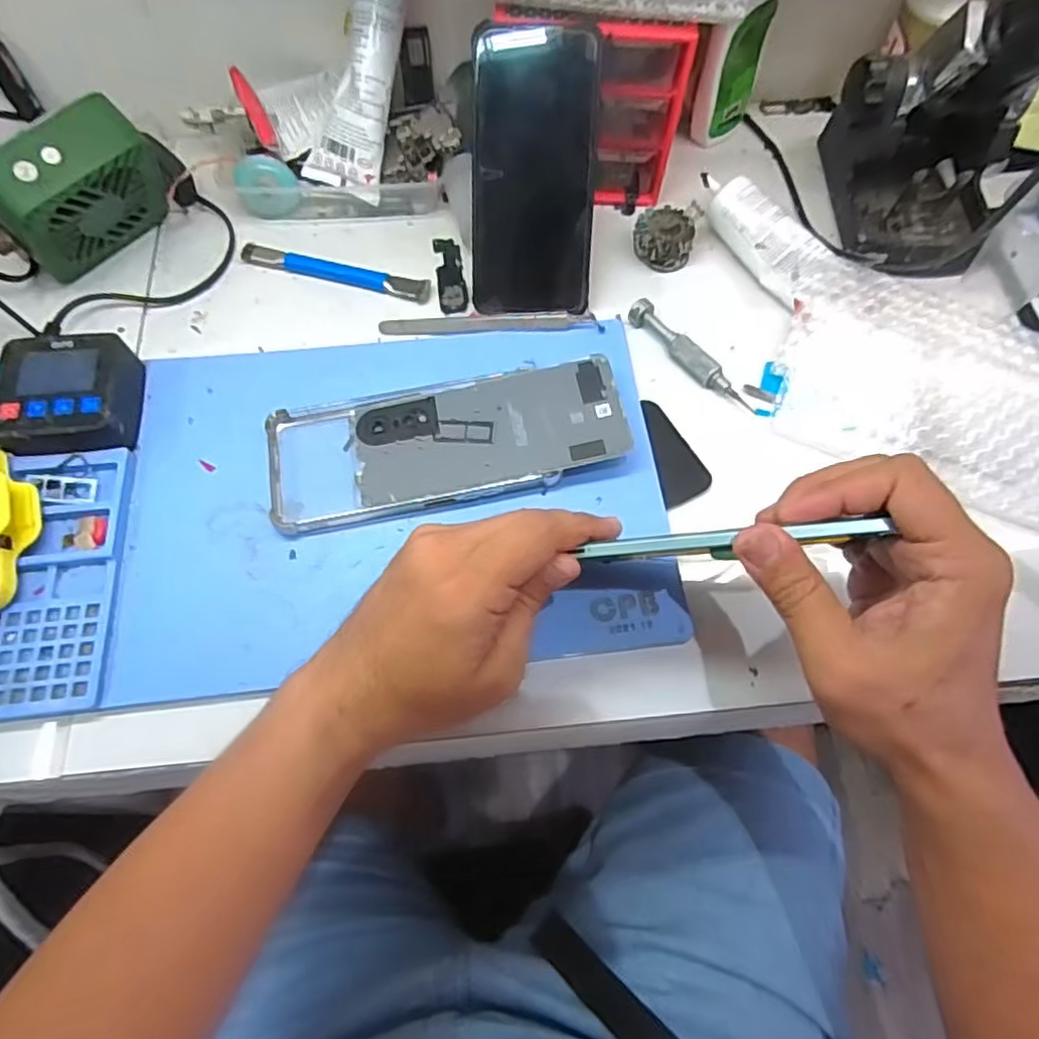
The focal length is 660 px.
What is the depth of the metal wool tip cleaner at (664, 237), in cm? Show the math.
Opposite edges: (667, 204), (667, 273)
Real span parallel to the image plane: about 4.9 cm
Apparent span = 273 - 204 = 69 px
Distance from the camera = focal length * real span / apparent span = 660 * 4.9 / 69 = 46.9 cm
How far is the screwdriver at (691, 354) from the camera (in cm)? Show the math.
Opposite edges: (632, 305), (752, 412)
Real span parallel to the image plane: about 10.6 cm
Apparent span = sqrt((752 - 632)^2 + (412 - 305)^2) = 161 px
Distance from the camera = focal length * real span / apparent span = 660 * 10.6 / 161 = 43.5 cm
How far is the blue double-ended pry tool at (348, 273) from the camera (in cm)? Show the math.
Opposite edges: (240, 253), (431, 293)
Real span parallel to the image plane: about 13.9 cm
Apparent span = sqrt((431 - 240)^2 + (293 - 253)^2) = 195 px
Distance from the camera = focal length * real span / apparent span = 660 * 13.9 / 195 = 47.0 cm
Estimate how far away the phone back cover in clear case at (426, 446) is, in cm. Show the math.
Opposite edges: (268, 476), (625, 414)
Real span parallel to the image plane: about 21.7 cm
Apparent span = sqrt((625 - 268)^2 + (476 - 414)^2) = 362 px
Distance from the camera = focal length * real span / apparent span = 660 * 21.7 / 362 = 39.6 cm
